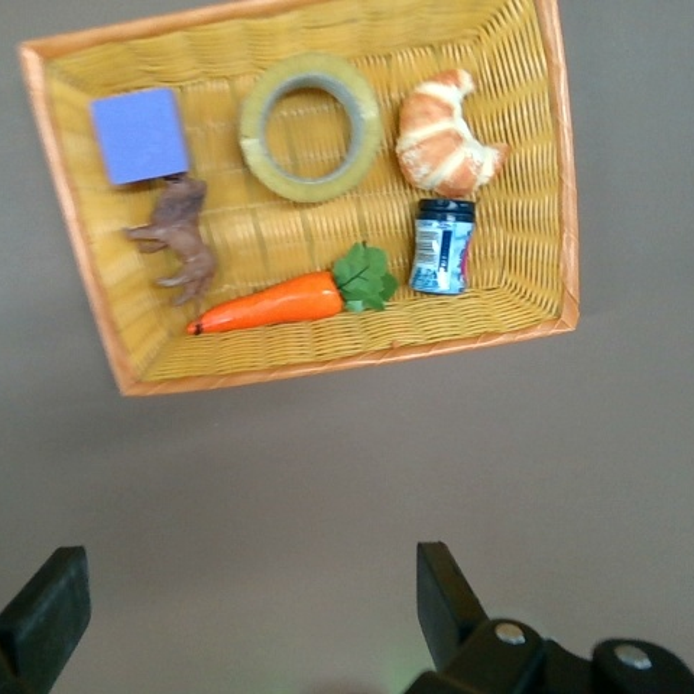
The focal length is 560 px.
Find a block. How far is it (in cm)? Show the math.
Pixel: (139, 136)
Opposite edges: (98, 145), (181, 126)
Span in the image = √((181 - 98)² + (145 - 126)²) = 85 px
Real span ≈ 6.4 cm
Depth = focal length × real span / span in the image = 560 × 6.4 / 85 = 42.2 cm
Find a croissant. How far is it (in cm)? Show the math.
Pixel: (447, 136)
Opposite edges: (417, 86), (472, 196)
Span in the image = √((472 - 417)² + (196 - 86)²) = 123 px
Real span ≈ 9.8 cm
Depth = focal length × real span / span in the image = 560 × 9.8 / 123 = 44.6 cm
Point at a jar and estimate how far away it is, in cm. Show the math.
Pixel: (444, 246)
Opposite edges: (437, 293), (446, 200)
Span in the image = √((446 - 437)² + (293 - 200)²) = 93 px
Real span ≈ 7.7 cm
Depth = focal length × real span / span in the image = 560 × 7.7 / 93 = 46.4 cm
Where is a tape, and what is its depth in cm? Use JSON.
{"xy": [311, 127], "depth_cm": 48.0}
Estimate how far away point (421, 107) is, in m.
0.440
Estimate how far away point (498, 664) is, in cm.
9.5
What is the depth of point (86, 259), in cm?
43.7
